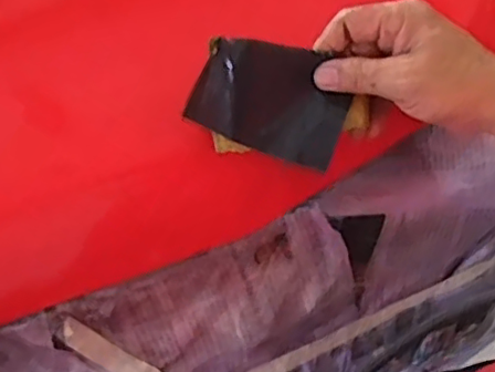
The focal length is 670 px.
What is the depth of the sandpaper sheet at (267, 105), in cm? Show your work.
Endpoints: (198, 76), (345, 125)
True size ≈ 10.6 cm
Size in the image = √((345 − 198)² + (125 − 76)²) = 155 px
Depth = focal length × true size ÷ size in the image = 670 × 10.6 ÷ 155 = 45.8 cm
